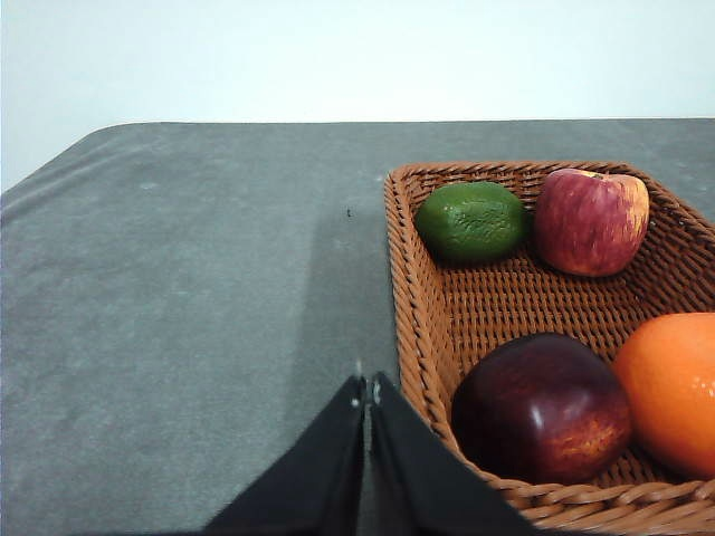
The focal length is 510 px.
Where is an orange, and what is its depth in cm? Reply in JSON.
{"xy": [670, 385], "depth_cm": 20.3}
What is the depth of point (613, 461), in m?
0.195
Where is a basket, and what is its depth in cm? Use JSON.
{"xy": [419, 290], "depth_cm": 25.7}
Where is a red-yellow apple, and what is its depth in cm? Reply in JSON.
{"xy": [591, 219], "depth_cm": 31.9}
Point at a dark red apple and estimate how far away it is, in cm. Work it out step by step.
Position in the image: (542, 408)
Edges: (451, 408), (628, 408)
Apparent span = 628 - 451 = 177 px
Actual span ≈ 6.8 cm
Depth = focal length · actual span / apparent span = 510 · 6.8 / 177 = 19.6 cm
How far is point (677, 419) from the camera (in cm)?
19.8
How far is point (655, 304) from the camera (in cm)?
32.1
